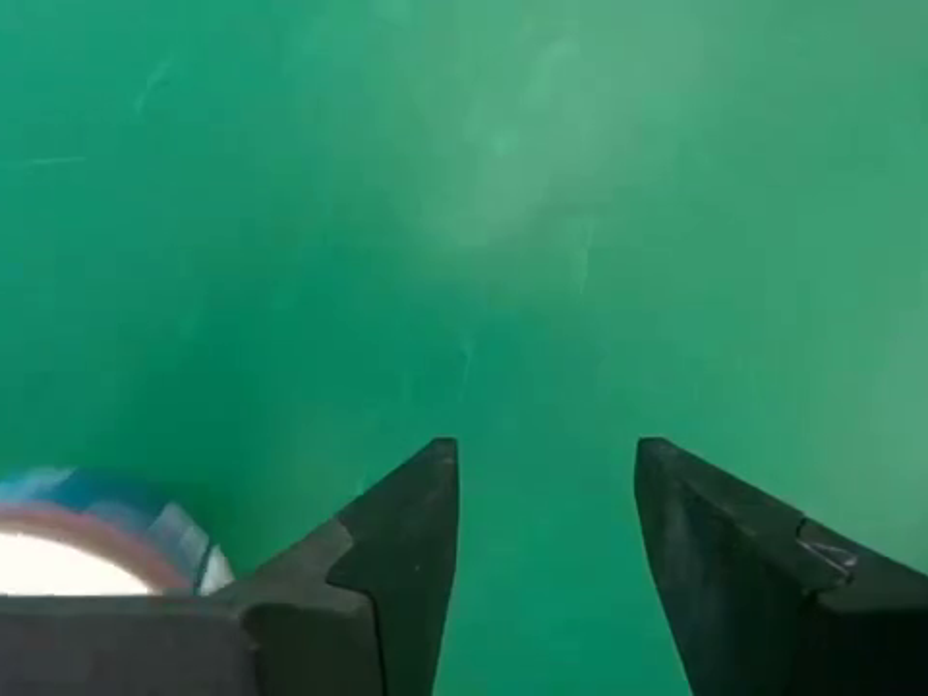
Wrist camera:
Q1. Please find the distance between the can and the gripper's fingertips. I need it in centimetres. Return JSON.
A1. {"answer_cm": 9.2}

